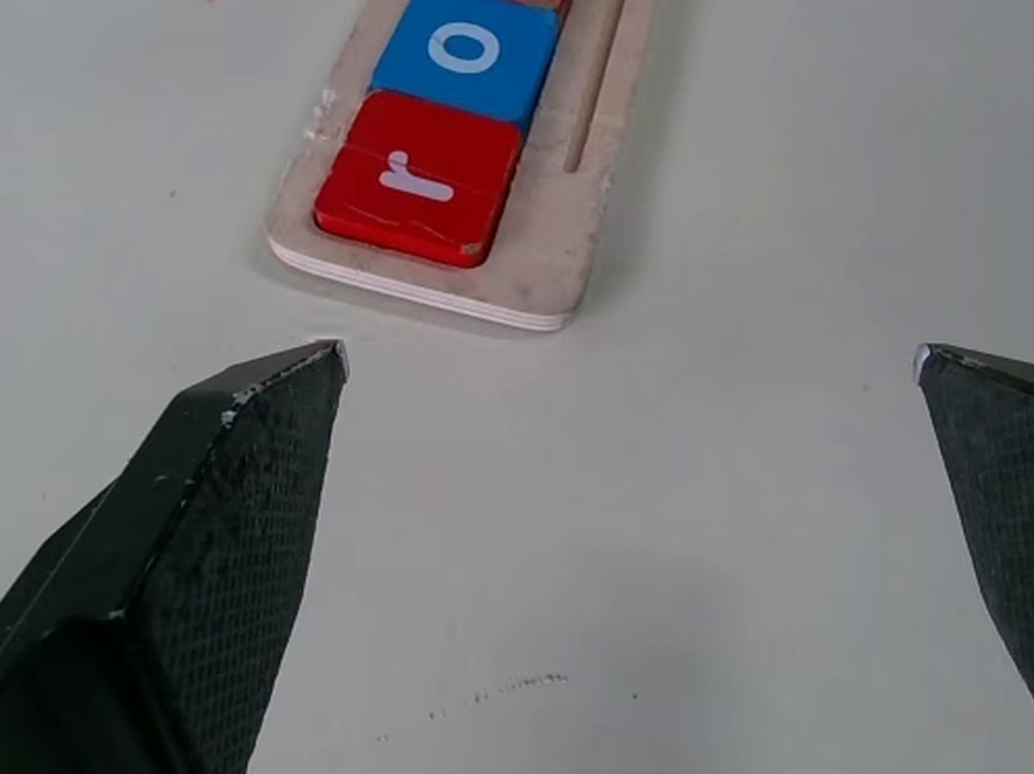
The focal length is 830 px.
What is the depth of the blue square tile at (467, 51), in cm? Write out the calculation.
Real size ≈ 3.1 cm
Edge pixels: (396, 33), (545, 71)
Size in the image = √((545 − 396)² + (71 − 33)²) = 154 px
Depth = focal length × real size ÷ size in the image = 830 × 3.1 ÷ 154 = 16.7 cm
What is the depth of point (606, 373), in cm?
14.6
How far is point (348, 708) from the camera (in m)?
0.117
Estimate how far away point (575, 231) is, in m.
0.154
